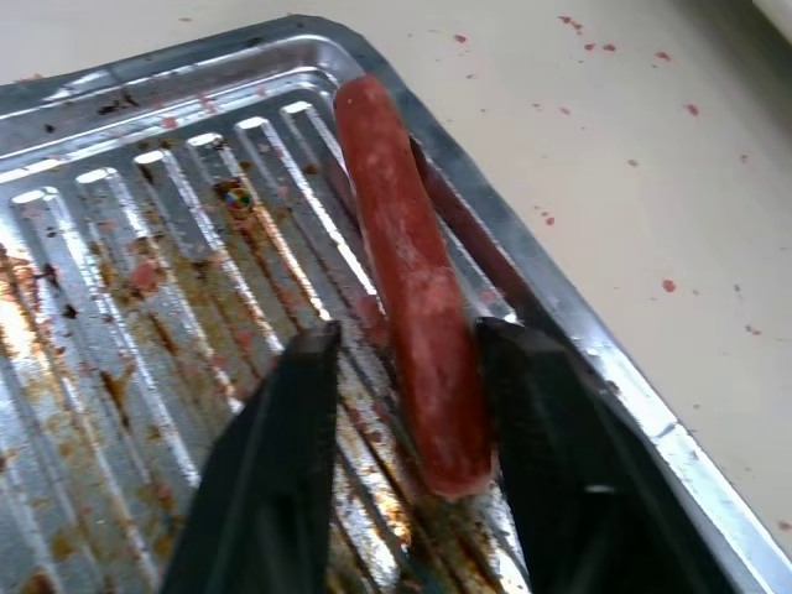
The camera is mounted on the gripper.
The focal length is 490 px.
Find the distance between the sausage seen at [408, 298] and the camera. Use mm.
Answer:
96
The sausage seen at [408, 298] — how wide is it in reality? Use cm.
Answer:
1.6
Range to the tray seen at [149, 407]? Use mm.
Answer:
94
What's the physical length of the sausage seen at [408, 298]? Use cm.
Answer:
9.5
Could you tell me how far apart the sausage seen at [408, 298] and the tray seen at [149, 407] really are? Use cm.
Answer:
5.5
